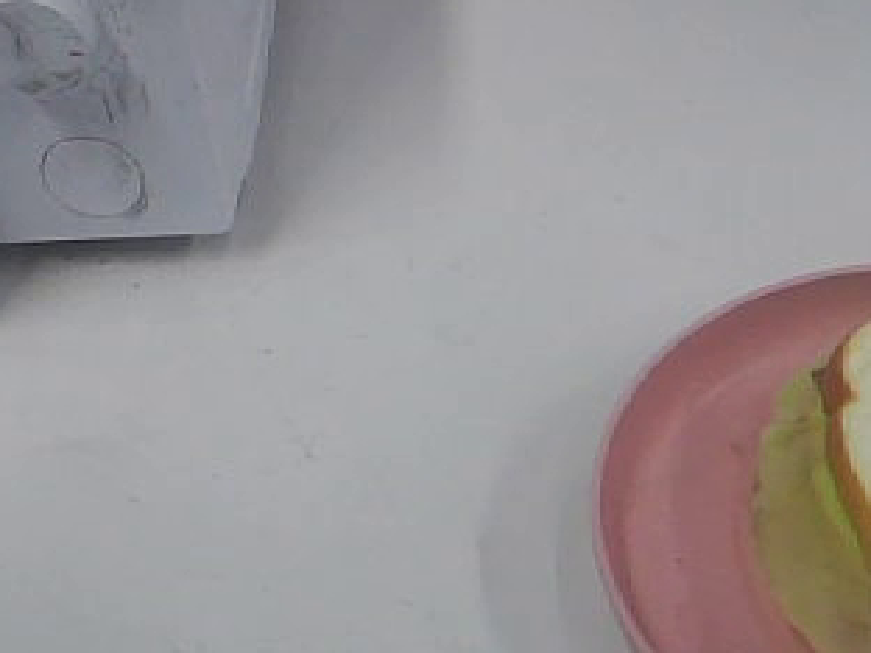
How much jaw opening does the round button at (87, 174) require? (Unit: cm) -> ~3.6 cm
